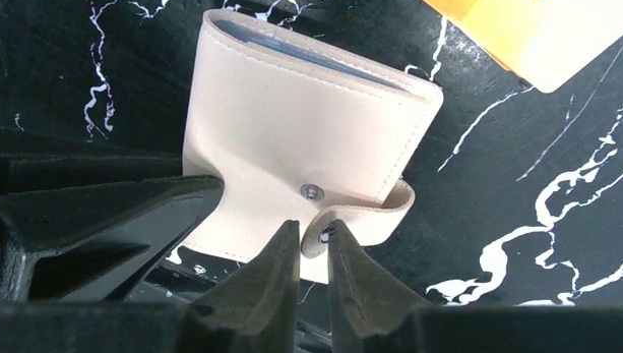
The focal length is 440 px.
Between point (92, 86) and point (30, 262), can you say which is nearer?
point (30, 262)

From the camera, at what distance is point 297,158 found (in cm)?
15.4

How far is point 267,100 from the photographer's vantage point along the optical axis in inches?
5.54

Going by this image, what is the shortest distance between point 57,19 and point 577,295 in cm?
24.2

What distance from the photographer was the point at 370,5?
0.13 metres

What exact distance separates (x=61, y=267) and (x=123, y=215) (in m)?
0.02

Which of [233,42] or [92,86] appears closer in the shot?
[233,42]

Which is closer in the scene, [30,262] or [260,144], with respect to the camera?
[30,262]

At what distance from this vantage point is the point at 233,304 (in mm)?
78

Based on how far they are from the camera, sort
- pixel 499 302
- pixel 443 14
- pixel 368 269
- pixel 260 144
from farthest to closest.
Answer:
pixel 499 302, pixel 260 144, pixel 443 14, pixel 368 269

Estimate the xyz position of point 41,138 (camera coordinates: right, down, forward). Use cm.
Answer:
(-8.9, -1.2, 14.5)

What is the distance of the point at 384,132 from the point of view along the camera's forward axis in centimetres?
14.3

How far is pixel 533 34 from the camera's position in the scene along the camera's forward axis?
122 mm

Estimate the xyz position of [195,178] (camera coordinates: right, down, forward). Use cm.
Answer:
(-4.2, 0.1, 16.0)

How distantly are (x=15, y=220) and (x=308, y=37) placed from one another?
0.310 ft

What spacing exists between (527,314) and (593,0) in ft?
0.38

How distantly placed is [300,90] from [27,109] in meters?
0.12

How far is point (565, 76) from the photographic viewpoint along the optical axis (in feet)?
0.42

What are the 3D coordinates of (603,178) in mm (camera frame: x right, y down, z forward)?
(106, 1, 158)

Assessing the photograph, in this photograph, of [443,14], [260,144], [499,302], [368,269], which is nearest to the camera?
[368,269]

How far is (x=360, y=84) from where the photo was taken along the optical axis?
13.4cm

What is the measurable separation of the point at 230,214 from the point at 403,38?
9.5cm

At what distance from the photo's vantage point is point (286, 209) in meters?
0.17
